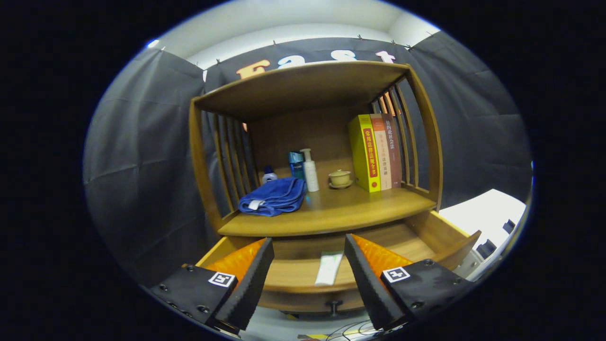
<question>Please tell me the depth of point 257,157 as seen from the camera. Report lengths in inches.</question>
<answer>Roughly 27 in.</answer>
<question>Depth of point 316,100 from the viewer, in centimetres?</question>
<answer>Somewhere near 50 cm.</answer>
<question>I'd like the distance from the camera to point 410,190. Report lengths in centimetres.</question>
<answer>Around 40 cm.</answer>
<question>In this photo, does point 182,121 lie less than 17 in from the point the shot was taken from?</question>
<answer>no</answer>
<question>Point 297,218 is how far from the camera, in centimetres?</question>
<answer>Estimated at 37 cm.</answer>
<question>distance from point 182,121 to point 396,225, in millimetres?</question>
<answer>Roughly 1254 mm.</answer>
